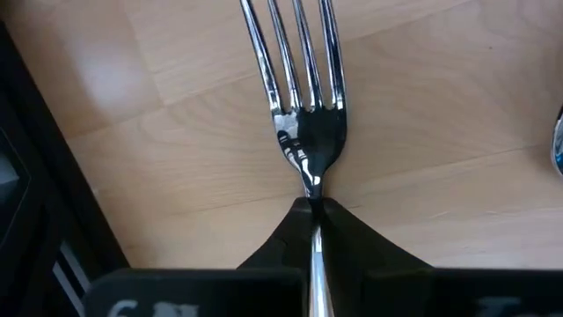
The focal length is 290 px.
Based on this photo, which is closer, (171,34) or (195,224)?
(171,34)

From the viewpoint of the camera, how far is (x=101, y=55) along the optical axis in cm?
13.6

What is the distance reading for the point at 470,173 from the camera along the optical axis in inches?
4.36

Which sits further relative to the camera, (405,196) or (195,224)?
(195,224)

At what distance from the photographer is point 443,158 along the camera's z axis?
11.2cm

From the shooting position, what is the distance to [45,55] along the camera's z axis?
14.4cm

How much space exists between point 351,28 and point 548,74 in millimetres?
67

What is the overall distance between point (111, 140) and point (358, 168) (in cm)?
12.9

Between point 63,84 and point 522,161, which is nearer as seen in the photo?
point 522,161

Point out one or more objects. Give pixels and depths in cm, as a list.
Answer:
- fork (299, 97): 11.6 cm

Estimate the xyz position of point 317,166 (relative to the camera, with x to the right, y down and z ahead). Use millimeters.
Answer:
(14, 2, 117)

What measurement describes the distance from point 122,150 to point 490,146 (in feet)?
0.558

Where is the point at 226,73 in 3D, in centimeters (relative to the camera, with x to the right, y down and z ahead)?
(-2.5, -3.9, 12.5)

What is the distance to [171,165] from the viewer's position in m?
0.147

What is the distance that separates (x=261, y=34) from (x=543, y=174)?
118mm

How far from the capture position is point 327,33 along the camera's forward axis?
10.8cm

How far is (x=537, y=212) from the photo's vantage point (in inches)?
4.26

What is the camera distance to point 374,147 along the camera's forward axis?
0.118 metres
